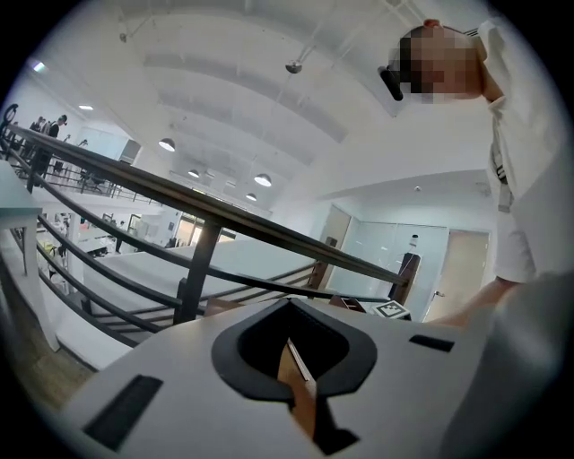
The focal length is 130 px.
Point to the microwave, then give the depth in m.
I don't see any microwave in this image.
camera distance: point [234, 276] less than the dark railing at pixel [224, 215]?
no
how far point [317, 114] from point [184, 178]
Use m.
Estimated: 6.69 meters.
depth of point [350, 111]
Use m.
About 2.13 meters from the camera.
